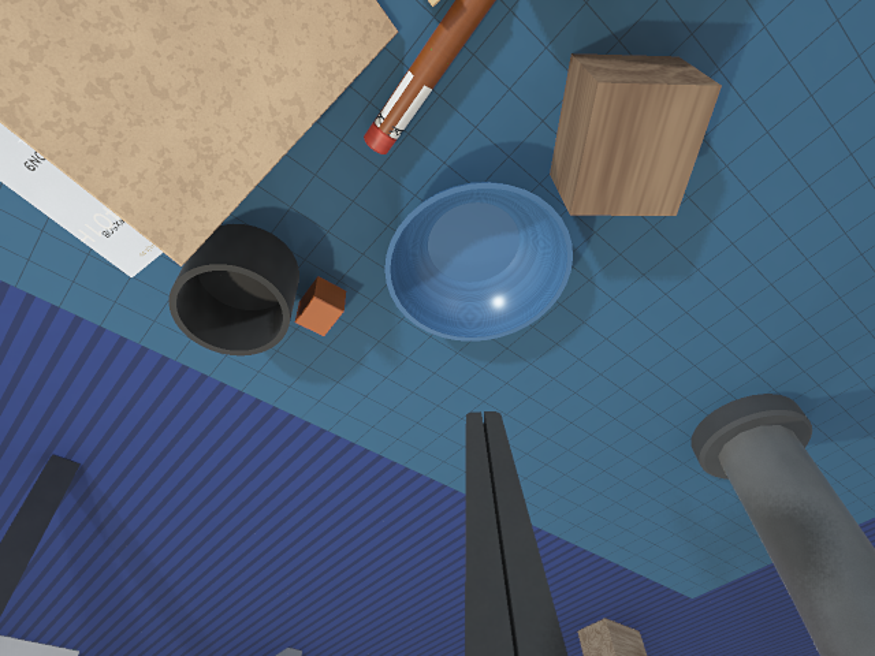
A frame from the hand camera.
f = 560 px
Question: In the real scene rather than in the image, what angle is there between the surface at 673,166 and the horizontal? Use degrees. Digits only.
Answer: 0

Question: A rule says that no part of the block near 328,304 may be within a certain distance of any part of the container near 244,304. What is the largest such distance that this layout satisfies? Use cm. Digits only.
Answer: 0.6

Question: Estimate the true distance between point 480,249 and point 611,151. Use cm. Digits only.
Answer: 10.3

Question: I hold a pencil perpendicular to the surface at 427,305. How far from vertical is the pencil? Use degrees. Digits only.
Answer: 57

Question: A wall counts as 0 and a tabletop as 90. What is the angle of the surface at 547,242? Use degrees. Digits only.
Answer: 36

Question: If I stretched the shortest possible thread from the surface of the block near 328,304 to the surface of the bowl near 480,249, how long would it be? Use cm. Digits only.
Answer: 3.6

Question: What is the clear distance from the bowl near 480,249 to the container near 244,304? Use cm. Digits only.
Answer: 5.5

